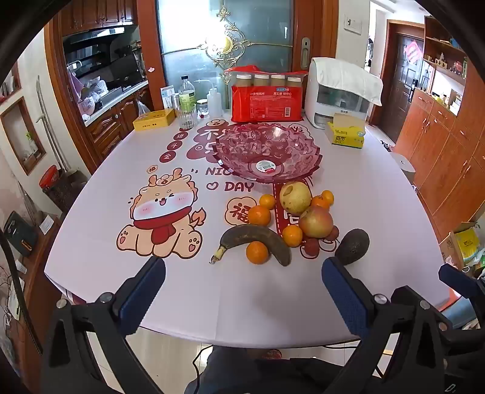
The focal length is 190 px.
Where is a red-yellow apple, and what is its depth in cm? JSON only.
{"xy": [315, 221], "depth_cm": 31.6}
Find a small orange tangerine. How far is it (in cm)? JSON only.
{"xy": [257, 252], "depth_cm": 31.1}
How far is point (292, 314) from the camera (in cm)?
26.5
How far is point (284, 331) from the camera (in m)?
0.25
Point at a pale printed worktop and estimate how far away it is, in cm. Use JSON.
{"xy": [91, 242], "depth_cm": 34.9}
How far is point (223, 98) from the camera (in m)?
0.79
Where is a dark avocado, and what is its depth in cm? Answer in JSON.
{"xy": [352, 246], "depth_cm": 29.3}
